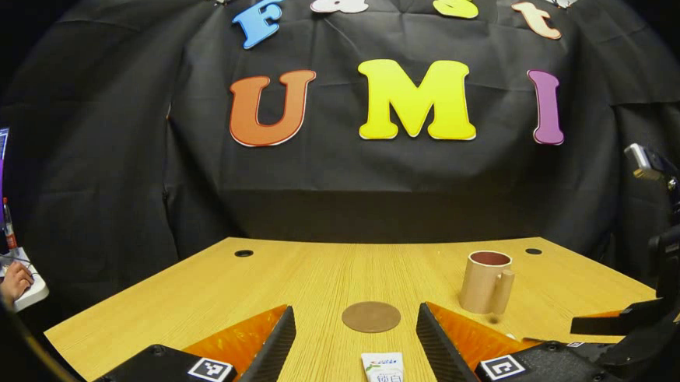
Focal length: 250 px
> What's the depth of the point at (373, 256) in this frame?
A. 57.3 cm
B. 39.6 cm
A
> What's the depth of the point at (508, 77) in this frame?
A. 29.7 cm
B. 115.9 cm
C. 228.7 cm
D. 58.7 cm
D
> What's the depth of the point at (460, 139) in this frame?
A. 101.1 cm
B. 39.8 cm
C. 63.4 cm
C
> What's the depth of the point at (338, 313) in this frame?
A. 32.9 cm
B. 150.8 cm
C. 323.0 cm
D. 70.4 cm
A
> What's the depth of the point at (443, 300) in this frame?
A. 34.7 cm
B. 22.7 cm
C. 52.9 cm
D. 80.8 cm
A
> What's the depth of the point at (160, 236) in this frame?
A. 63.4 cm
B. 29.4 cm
A
